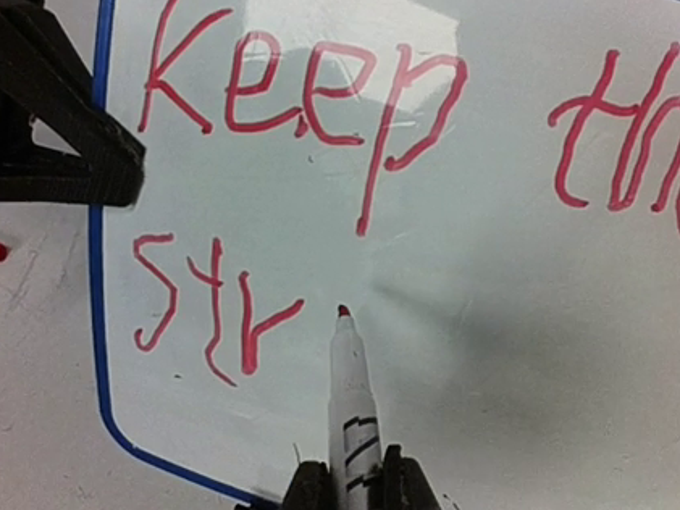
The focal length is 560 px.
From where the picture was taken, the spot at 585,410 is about 16 centimetres away.
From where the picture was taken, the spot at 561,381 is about 16 centimetres away.
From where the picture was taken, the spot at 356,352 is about 13 centimetres away.
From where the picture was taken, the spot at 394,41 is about 13 centimetres away.
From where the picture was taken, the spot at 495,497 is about 18 centimetres away.
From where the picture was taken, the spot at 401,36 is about 13 centimetres away.
